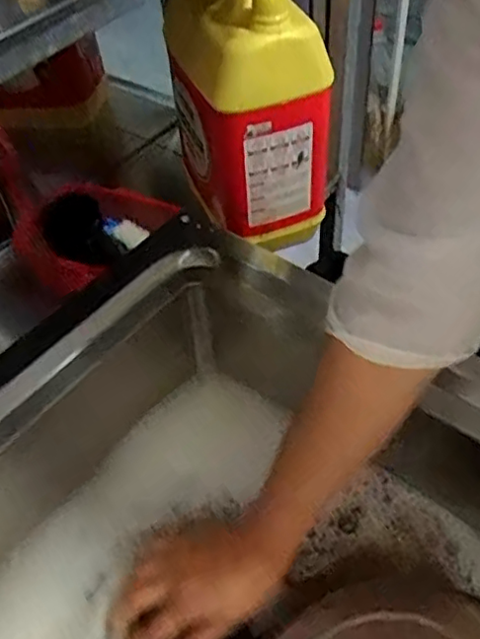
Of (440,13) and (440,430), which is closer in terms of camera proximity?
(440,13)

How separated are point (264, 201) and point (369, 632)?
0.475 m

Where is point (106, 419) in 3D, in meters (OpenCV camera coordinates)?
(-0.128, 0.096, 0.606)

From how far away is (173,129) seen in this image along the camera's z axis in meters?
1.022

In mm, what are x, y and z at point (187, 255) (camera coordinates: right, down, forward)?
(-52, -62, 615)

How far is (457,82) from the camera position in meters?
0.286

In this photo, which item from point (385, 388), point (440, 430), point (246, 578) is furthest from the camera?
point (440, 430)

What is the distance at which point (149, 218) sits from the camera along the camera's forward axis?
87.7 cm

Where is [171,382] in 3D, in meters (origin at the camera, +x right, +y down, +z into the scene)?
(-0.069, 0.063, 0.637)

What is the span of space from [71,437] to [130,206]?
387mm

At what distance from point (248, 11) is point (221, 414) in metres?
0.416

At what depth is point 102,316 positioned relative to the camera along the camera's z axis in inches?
22.49

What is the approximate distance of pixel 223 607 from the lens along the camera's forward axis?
0.502 metres

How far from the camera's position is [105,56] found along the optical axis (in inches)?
43.44

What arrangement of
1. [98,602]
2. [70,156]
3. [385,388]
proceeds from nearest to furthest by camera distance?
[385,388] → [98,602] → [70,156]

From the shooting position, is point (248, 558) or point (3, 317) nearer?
point (248, 558)

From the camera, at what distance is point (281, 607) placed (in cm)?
54.3

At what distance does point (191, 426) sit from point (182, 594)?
0.554 ft

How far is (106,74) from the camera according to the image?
110.0 cm

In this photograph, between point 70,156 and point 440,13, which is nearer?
point 440,13

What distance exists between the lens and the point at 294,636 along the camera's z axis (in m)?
0.486

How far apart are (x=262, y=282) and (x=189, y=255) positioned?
0.274ft

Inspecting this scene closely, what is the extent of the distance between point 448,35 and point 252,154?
1.398 ft
